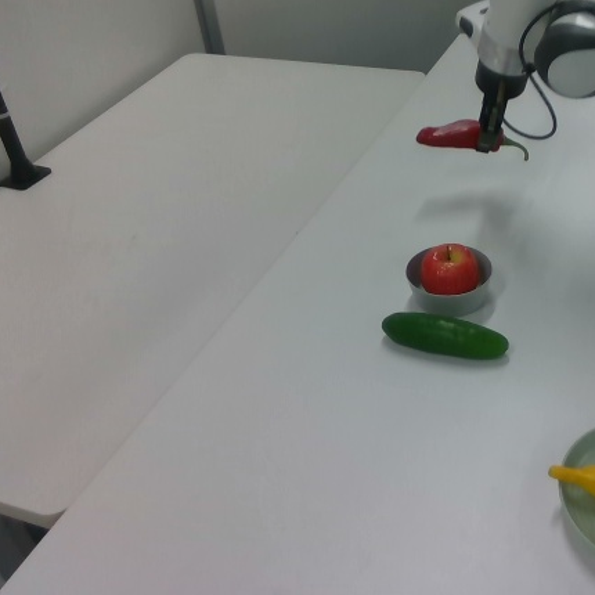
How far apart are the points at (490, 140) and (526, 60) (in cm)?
15.9
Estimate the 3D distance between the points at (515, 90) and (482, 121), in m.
0.085
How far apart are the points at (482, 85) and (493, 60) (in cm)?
6.2
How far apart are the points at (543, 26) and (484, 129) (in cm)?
17.6
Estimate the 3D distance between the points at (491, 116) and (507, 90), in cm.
4.8
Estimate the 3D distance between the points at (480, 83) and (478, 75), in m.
0.013
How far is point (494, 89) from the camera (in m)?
1.186
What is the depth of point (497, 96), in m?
1.194
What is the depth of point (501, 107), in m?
1.211
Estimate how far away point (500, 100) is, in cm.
120.0
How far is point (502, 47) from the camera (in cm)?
111.3
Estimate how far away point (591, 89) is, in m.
1.022
